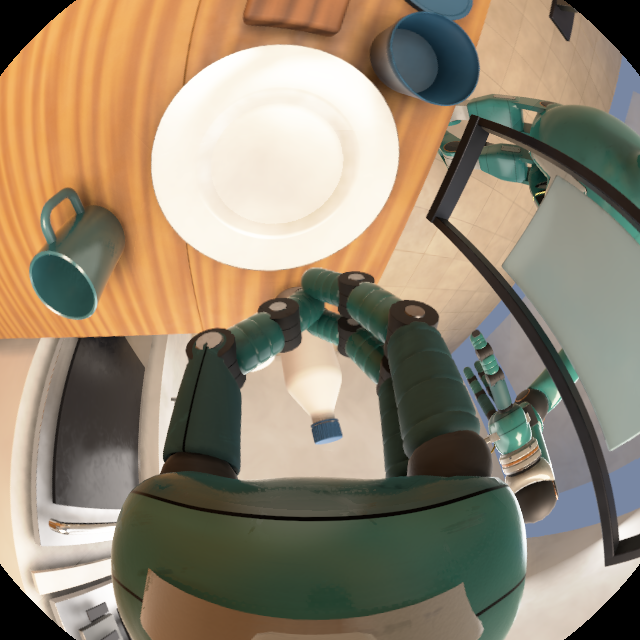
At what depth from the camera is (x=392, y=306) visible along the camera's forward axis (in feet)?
0.26

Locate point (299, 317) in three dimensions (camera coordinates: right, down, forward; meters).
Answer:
(-0.009, -0.001, 0.106)

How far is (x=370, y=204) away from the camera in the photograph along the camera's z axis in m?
0.25

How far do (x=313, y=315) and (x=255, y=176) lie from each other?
0.18 metres

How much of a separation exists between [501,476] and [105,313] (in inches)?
123.91

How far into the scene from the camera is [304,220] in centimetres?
25.8

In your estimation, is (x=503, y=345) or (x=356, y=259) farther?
(x=503, y=345)

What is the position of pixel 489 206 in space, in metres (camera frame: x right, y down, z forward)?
(1.233, -0.826, 1.328)

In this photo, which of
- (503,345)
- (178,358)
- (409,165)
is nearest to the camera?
(409,165)

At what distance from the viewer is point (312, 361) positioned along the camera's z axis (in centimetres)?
26.7

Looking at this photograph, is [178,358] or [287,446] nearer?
[178,358]

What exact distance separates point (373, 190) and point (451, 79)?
0.16 m

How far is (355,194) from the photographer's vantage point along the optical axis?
23.7 centimetres

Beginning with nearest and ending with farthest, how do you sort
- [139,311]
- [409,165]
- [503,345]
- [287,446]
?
[409,165], [139,311], [287,446], [503,345]

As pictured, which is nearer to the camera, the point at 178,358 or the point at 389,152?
the point at 389,152

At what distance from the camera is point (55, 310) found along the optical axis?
14.5 cm

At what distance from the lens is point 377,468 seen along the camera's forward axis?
65.48 inches

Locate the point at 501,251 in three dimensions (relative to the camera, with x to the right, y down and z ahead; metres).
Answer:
(1.674, -0.632, 1.739)

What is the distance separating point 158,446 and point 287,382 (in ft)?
2.99

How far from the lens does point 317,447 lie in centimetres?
170.4

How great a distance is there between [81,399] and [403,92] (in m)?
0.84

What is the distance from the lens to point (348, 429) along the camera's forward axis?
6.079 ft

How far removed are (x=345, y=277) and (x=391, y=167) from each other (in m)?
0.19
